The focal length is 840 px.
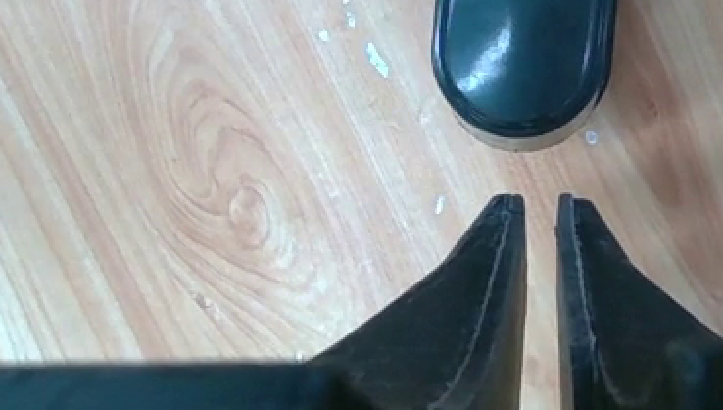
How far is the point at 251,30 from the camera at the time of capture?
0.206 metres

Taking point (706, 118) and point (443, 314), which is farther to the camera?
point (706, 118)

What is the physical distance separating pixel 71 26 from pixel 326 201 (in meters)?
0.074

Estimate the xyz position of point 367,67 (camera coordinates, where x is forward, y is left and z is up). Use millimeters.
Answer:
(202, -2, 33)

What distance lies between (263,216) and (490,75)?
0.333 feet

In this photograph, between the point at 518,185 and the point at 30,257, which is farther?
the point at 30,257

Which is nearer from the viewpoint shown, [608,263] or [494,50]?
[608,263]

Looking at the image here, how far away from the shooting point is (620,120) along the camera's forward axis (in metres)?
0.190

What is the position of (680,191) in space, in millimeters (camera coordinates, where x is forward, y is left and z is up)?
(191, -76, 3)

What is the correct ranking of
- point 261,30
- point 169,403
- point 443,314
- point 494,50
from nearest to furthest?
point 169,403
point 443,314
point 494,50
point 261,30

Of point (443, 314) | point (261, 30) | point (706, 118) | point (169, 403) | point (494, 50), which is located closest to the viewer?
point (169, 403)

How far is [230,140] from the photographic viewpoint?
8.44 inches

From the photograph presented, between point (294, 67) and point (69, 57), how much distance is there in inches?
2.17

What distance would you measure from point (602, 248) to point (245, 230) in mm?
123

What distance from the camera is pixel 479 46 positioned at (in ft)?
0.420

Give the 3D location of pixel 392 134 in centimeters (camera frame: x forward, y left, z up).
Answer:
(20.4, -0.8, 1.7)

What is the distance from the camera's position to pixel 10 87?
22.4cm

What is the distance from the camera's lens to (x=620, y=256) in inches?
4.28

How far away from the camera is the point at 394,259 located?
8.37 inches

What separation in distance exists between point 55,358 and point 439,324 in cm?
17.4

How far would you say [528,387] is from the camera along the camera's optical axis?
8.38 inches

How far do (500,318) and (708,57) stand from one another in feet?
0.372

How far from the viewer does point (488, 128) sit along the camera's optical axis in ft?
0.430
